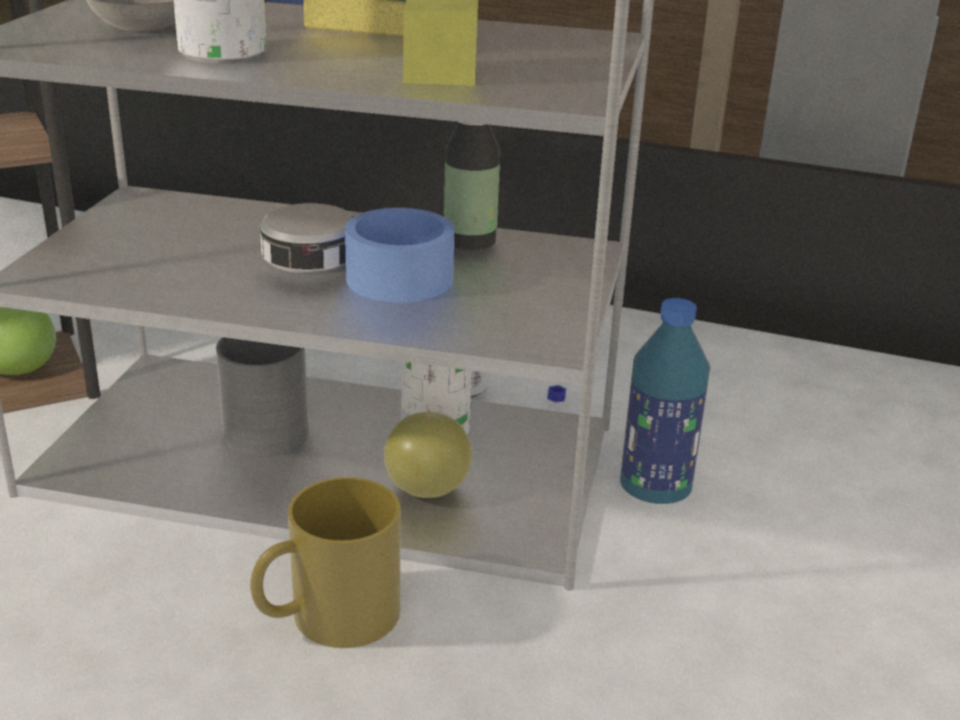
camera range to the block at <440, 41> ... 81.4 centimeters
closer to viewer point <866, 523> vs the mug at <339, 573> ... The mug at <339, 573>
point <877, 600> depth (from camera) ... 96.3 centimeters
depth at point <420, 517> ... 102.1 centimeters
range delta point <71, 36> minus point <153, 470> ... -15.6 centimeters
